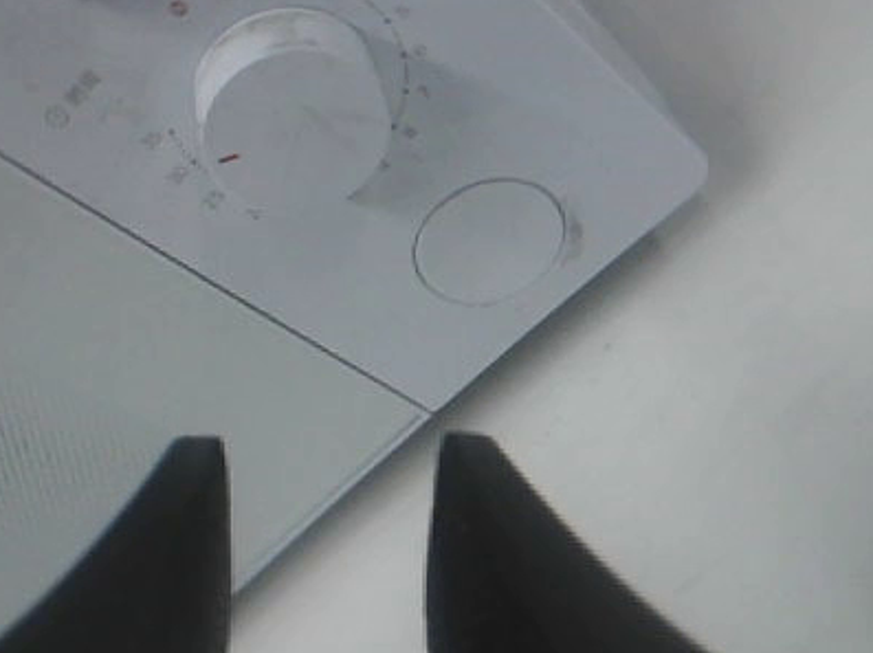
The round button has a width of 3.5cm.
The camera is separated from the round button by 24.8cm.
